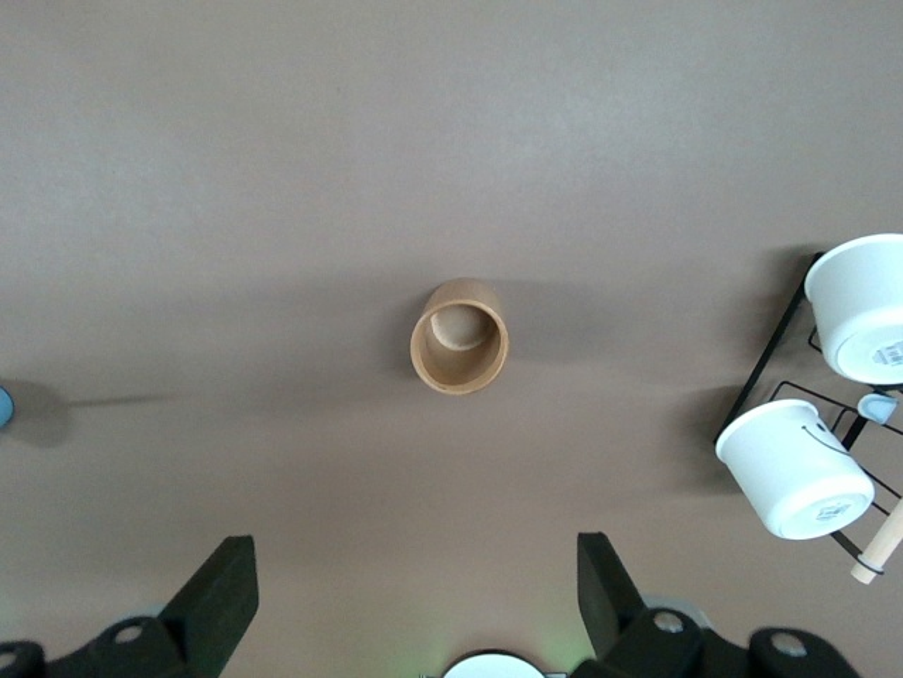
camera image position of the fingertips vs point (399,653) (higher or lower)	higher
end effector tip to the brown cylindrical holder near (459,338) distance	397 millimetres
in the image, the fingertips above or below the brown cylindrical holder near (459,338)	below
